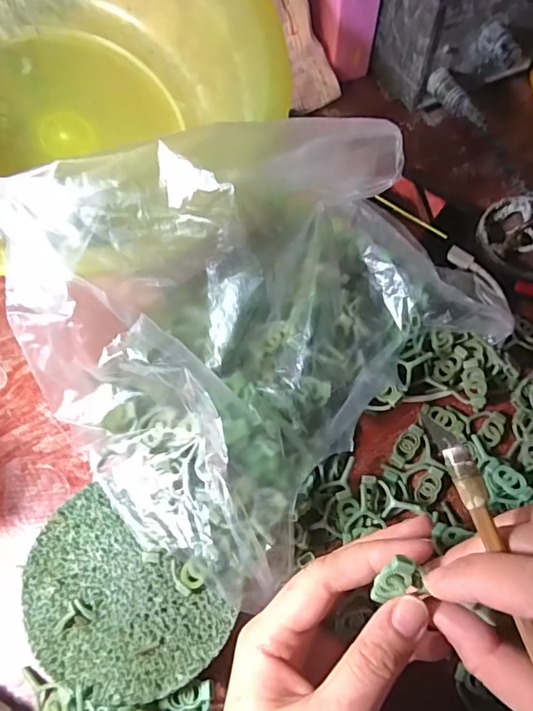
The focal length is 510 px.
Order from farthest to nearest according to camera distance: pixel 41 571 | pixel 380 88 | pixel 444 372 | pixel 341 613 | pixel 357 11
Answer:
pixel 380 88 > pixel 357 11 > pixel 444 372 > pixel 41 571 > pixel 341 613

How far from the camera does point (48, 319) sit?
24.2 cm

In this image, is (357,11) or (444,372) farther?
(357,11)

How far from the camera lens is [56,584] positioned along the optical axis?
0.835 feet

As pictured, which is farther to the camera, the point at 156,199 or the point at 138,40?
the point at 138,40

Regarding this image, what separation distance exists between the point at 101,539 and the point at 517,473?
0.764 ft

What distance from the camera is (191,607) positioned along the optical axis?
0.822ft

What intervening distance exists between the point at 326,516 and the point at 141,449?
0.108 meters

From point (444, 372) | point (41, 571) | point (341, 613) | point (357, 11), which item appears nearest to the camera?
point (341, 613)

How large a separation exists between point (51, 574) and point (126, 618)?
0.146ft

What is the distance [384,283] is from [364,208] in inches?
1.86

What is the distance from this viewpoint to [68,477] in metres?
0.301

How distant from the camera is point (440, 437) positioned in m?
0.300

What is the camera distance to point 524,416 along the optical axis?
305mm

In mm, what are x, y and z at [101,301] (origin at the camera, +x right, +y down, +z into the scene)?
(-73, -24, 234)

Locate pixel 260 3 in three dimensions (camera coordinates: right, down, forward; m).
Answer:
(-0.003, -0.216, 0.329)

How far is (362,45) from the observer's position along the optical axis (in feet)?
1.328

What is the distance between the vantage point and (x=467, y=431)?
1.002ft

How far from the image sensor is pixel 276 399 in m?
0.267

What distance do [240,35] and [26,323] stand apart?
242 millimetres

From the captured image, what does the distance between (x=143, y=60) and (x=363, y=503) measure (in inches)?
14.06

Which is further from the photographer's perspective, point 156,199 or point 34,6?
point 34,6

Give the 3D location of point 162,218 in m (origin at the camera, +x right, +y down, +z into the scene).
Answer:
(-0.048, -0.063, 0.245)
